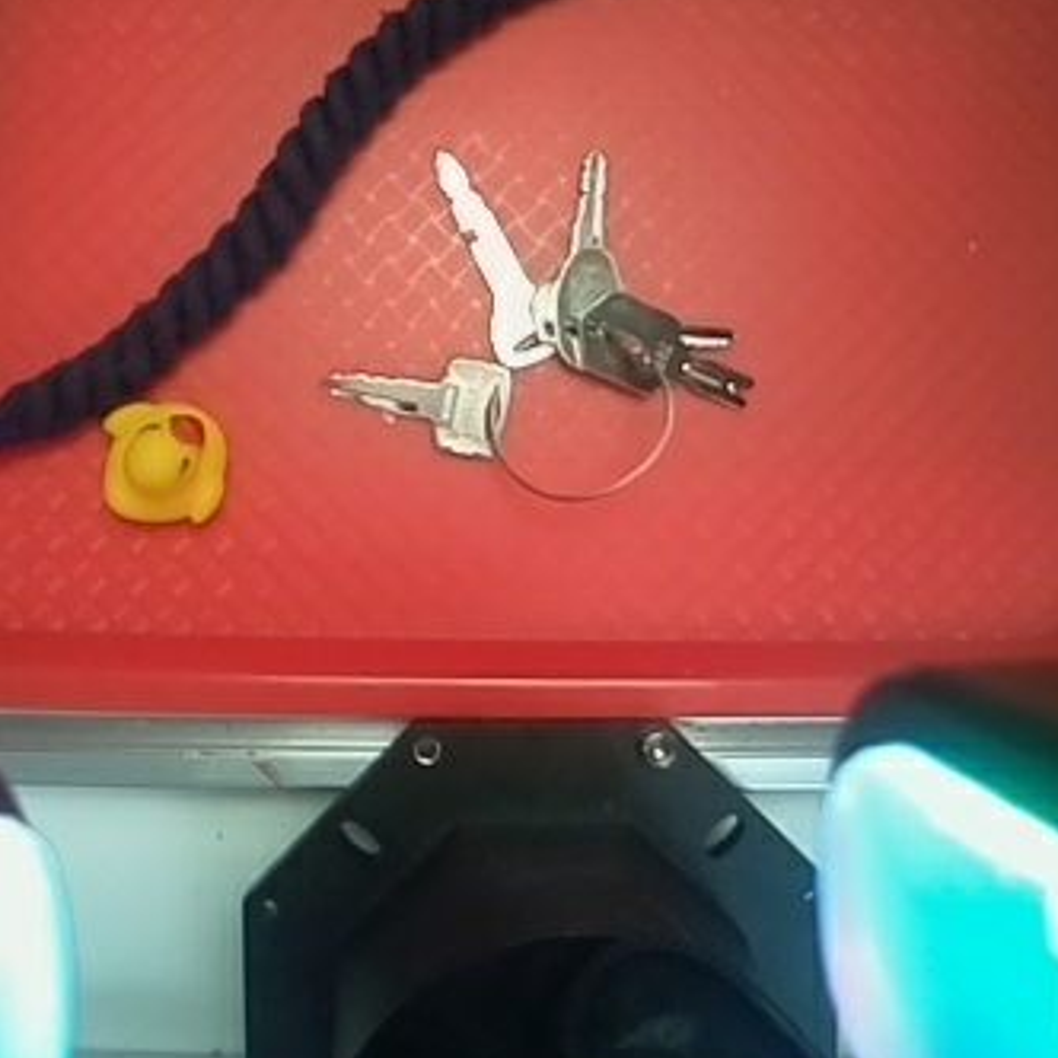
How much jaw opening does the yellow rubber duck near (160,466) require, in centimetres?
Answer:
3.1 centimetres
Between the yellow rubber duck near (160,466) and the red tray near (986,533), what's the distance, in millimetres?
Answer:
221 millimetres
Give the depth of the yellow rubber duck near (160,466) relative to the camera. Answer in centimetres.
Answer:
26.6 centimetres
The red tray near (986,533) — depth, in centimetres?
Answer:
28.3 centimetres
